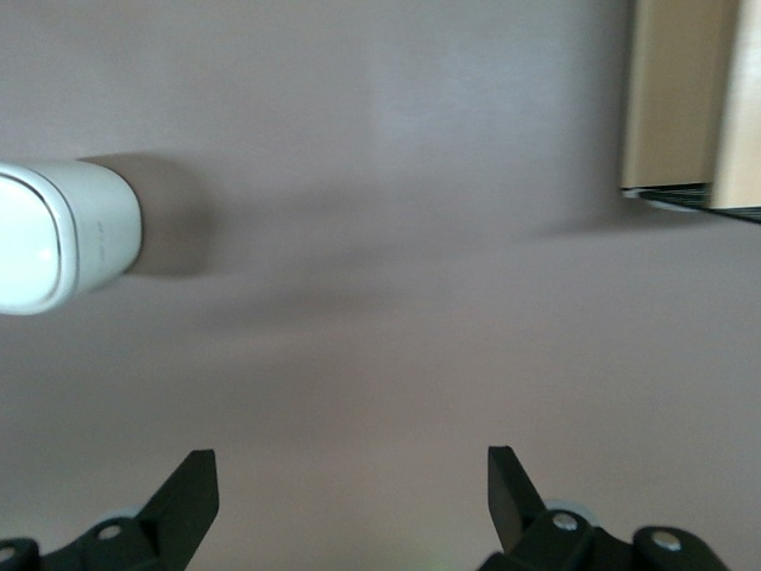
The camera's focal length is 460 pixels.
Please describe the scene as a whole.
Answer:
A camera mounted near a gripper looks onto a smooth, mostly empty greyish surface, with the two black fingers reaching in from the bottom edge. A white rounded object with a bright, pale end lies at the left edge and casts a shadow to its right. In the upper right corner, a tan object with flat faces and a dark lower edge is partly out of view.
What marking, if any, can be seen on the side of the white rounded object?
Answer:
There is a line of small, faint grey lettering on its side.
Measured only along the gripper's pointing direction, how far away from the fingertips is the point near x=690, y=95? Measure in mm. Return JSON.
Answer:
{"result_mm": 226}
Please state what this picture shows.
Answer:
The picture shows a plain greyish surface with a white rounded object on the left, part of a tan object in the upper right corner, and two black gripper fingers at the bottom.
To get the tool pointing straight at the can near x=67, y=238, which way do I go and by how much? Measure in mm. Return JSON. Positive means right and down.
Answer:
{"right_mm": -265, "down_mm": -64}
